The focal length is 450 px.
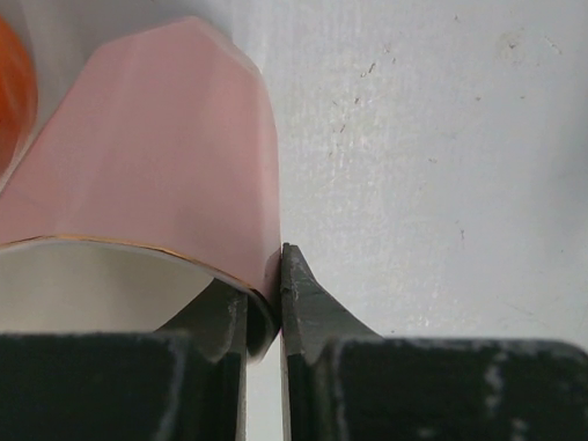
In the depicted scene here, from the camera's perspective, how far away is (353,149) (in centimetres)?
23.2

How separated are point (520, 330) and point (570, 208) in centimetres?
10.6

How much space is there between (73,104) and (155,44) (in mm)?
44

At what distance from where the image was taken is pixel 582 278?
327 millimetres

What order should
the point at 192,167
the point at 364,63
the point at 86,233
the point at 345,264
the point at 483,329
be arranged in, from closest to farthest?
the point at 86,233
the point at 192,167
the point at 364,63
the point at 345,264
the point at 483,329

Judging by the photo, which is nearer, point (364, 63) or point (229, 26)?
point (229, 26)

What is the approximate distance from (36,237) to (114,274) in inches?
2.20

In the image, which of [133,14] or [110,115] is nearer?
[110,115]

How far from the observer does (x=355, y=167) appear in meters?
0.238

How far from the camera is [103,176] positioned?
10.6 cm

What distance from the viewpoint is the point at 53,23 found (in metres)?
0.171

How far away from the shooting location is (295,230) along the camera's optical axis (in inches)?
9.90

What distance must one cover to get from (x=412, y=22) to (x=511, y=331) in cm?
24.7

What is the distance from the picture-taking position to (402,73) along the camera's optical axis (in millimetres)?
215

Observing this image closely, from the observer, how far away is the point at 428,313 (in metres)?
0.313

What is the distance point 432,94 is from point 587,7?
3.23 inches

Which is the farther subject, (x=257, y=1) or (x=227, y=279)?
(x=257, y=1)

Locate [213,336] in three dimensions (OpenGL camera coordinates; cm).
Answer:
(-1.4, -2.0, -7.8)

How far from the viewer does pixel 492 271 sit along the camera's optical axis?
0.304 meters

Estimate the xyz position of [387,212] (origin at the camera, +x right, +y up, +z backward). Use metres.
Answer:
(0.052, 0.005, -0.259)

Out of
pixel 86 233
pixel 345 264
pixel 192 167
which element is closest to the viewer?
pixel 86 233

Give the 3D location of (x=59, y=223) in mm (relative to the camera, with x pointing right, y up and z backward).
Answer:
(-51, -1, -95)

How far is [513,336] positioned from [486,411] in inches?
14.03
